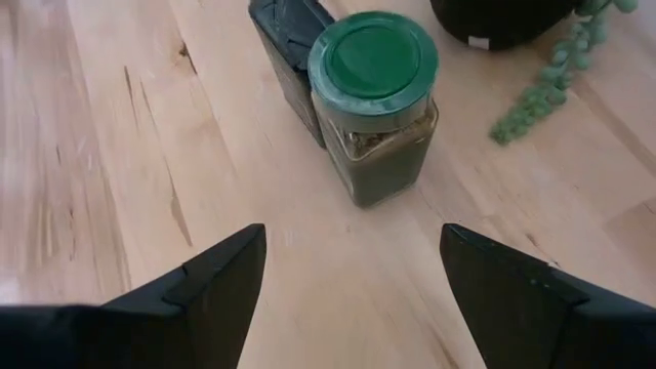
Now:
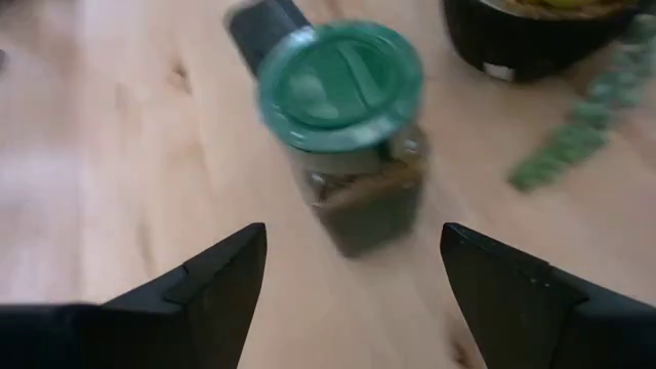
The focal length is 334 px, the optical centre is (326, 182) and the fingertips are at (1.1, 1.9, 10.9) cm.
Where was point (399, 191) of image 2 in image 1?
[413, 145]
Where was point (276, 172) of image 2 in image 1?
[287, 138]
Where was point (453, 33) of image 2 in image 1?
[438, 10]
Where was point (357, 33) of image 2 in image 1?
[386, 22]
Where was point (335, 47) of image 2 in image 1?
[370, 33]
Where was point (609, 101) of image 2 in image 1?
[568, 65]
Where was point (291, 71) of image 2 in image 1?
[335, 51]
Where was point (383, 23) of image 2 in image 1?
out of view
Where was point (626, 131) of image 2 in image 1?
[581, 89]
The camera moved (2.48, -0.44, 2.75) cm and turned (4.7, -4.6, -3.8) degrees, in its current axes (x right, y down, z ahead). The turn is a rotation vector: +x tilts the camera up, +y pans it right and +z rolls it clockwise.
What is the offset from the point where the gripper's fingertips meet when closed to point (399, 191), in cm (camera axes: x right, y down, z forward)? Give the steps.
In image 1: (413, 145)
Lens distortion: small
With the camera's turn undone = (413, 145) rotated by (-4.7, 4.6, 3.8) degrees = (443, 179)
Disparity in x = 443 − 399 = 44 px
Pixels from centre = 443 − 326 = 117 px
Depth = (focal length × move right − pixels from centre × move ahead) / disparity = (334 × 2.48 − 117 × 2.75) / 44 = (828.32 − 321.75) / 44 = 506.57 / 44 = 11.5 cm
Right of the camera = (x − centre x) × depth / focal length = (399 − 326) × 11.5 / 334 = 2.5 cm
Down from the camera = (y − centre y) × depth / focal length = (191 − 182) × 11.5 / 334 = 0.3 cm
Offset = (right, down, depth) − fingertips = (2.5, 0.3, 11.5) − (1.1, 1.9, 10.9) = (1.4, -1.6, 0.6) cm
Would closing now pinch that exact spot? maybe
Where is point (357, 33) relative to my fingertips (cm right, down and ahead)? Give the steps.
In image 1: (386, 22)
Lens distortion: small
With the camera's turn undone = (386, 22) rotated by (-4.7, 4.6, 3.8) degrees = (421, 57)
Disparity in x = 421 − 357 = 64 px
Pixels from centre = 421 − 326 = 95 px
Depth = (focal length × move right − pixels from centre × move ahead) / disparity = (334 × 2.48 − 95 × 2.75) / 64 = (828.32 − 261.25) / 64 = 567.07 / 64 = 8.9 cm
Right of the camera = (x − centre x) × depth / focal length = (357 − 326) × 8.9 / 334 = 0.8 cm
Down from the camera = (y − centre y) × depth / focal length = (33 − 182) × 8.9 / 334 = -4.0 cm
Offset = (right, down, depth) − fingertips = (0.8, -4.0, 8.9) − (1.1, 1.9, 10.9) = (-0.3, -5.9, -2.0) cm
Would closing now pinch that exact spot? no
